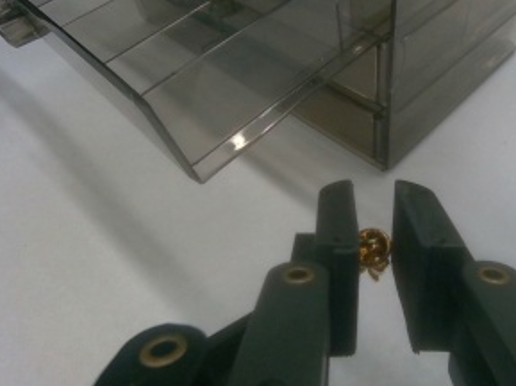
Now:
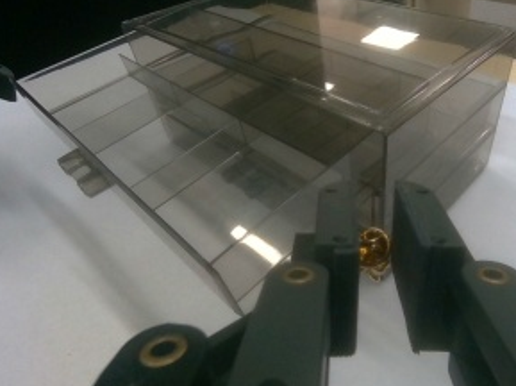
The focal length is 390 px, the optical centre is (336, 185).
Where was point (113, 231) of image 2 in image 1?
[78, 117]
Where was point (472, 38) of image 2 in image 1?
out of view
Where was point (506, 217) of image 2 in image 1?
out of view
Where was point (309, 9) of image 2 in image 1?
out of view
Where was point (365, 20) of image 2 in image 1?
out of view
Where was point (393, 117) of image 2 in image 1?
out of view
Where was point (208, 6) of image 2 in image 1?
out of view
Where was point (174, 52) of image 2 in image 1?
out of view
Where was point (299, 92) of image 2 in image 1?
out of view
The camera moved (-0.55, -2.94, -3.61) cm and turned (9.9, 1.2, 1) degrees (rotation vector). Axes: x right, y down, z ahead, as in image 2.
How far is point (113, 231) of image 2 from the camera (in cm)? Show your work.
Same point in image 1: (78, 117)
Lens distortion: small
Without the rotation = (78, 117) rotated by (-9.9, -1.2, -1) degrees = (69, 189)
Disparity in x = 69 − 113 = -44 px
Pixels from centre = 69 − 336 = -267 px
Depth = (focal length × move right − pixels from centre × move ahead) ÷ disparity = (390 × (-0.55) − (-267) × (-3.61)) ÷ (-44) = (-214.5 − 963.87) ÷ (-44) = -1178.37 ÷ (-44) = 26.8 cm
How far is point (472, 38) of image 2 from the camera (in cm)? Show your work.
Same point in image 1: out of view, so can't triangulate
Depth by eye ≈ 21.7 cm
